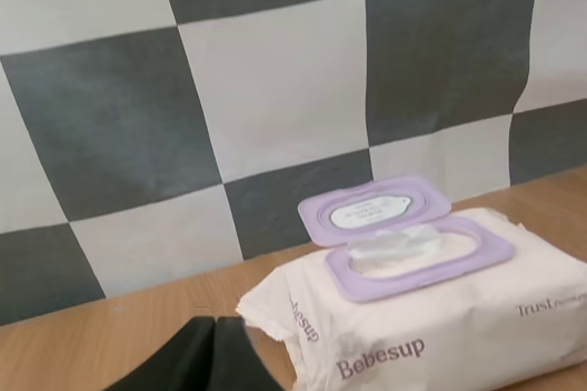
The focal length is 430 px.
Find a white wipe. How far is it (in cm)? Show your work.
Location: (382, 363)
Opposite edges: (292, 362), (578, 260)
Apparent size = √((578 − 292)² + (362 − 260)²) = 304 px
Real size ≈ 18.5 cm
Distance = focal length × real size ÷ apparent size = 430 × 18.5 ÷ 304 = 26.2 cm
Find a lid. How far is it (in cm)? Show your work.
Location: (340, 216)
Opposite edges: (305, 226), (437, 190)
Apparent size = √((437 − 305)² + (226 − 190)²) = 137 px
Real size ≈ 11.1 cm
Distance = focal length × real size ÷ apparent size = 430 × 11.1 ÷ 137 = 34.8 cm
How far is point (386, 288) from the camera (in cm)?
26.1
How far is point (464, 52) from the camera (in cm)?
39.5
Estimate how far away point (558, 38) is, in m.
0.406
